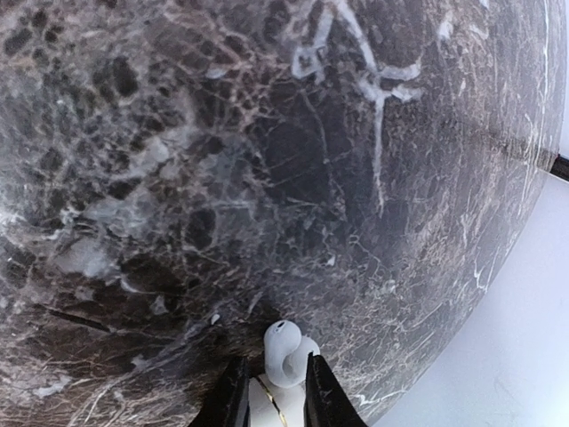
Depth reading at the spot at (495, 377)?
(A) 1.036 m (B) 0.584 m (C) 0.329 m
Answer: C
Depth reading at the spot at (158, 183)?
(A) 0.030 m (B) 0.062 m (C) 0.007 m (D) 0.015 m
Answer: B
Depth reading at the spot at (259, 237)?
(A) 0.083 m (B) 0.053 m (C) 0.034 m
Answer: A
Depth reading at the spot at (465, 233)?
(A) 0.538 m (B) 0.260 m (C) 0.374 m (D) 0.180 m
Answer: D
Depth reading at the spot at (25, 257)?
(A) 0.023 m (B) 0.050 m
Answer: B
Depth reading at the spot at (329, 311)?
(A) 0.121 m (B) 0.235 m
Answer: A
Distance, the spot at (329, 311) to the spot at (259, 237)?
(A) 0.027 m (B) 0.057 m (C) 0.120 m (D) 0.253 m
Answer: B
